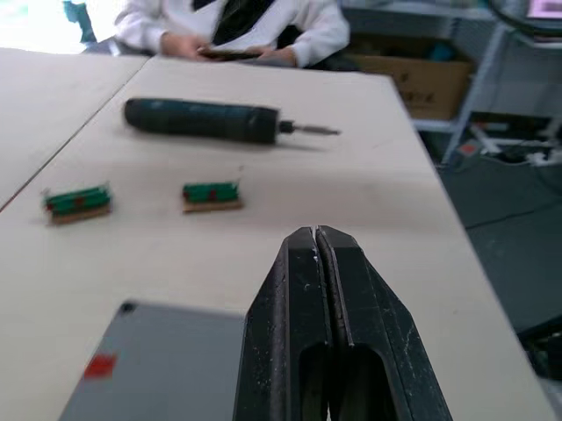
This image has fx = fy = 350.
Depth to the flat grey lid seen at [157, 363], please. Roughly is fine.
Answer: 15 cm.
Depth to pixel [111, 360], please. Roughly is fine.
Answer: 15 cm.
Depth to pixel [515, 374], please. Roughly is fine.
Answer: 20 cm.
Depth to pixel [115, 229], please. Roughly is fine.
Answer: 28 cm.
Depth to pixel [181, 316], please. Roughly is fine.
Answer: 16 cm.
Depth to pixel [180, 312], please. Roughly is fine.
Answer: 16 cm.
